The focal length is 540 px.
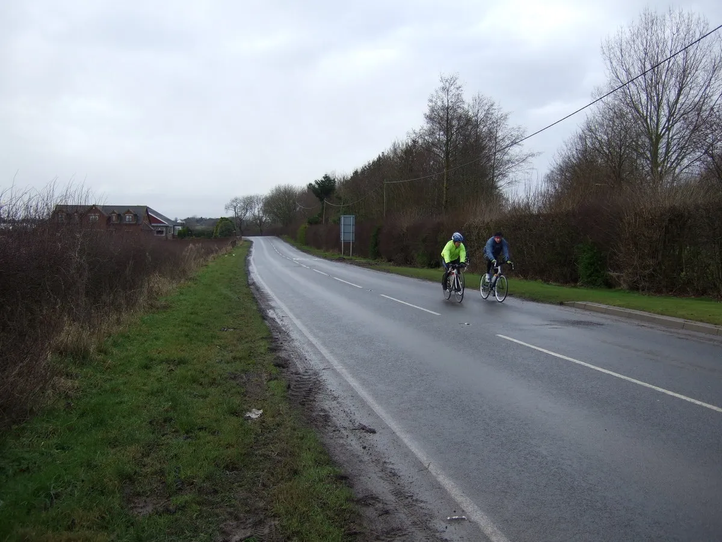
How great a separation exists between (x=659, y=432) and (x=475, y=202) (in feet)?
95.4

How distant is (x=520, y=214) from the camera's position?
24.4 metres

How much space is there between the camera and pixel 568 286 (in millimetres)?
20234

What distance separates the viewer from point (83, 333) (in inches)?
311

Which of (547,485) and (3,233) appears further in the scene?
(3,233)

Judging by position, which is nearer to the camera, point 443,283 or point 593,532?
point 593,532

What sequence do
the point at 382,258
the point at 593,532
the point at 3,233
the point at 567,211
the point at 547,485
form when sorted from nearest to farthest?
1. the point at 593,532
2. the point at 547,485
3. the point at 3,233
4. the point at 567,211
5. the point at 382,258

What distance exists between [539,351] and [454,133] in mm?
34381

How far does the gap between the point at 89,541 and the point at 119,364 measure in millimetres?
4701

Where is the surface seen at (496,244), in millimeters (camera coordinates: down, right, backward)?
(-764, 3961, -15852)

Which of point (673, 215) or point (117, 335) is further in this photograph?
point (673, 215)

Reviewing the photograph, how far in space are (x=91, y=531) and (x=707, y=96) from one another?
99.0ft

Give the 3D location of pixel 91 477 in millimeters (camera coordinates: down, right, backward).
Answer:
(1522, -1983, -3998)

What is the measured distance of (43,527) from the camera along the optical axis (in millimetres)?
3328

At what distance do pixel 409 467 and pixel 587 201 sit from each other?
18.2 meters

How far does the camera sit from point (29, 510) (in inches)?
139

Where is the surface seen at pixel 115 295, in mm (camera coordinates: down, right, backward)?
(582, -5719, -12664)

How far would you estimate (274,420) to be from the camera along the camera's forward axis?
5.57m

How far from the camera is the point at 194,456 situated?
14.7ft

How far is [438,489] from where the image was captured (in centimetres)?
409

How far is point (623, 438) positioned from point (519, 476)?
4.46 feet

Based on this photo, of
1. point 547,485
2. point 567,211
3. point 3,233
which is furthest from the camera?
point 567,211

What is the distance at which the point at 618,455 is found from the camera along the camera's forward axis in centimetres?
462
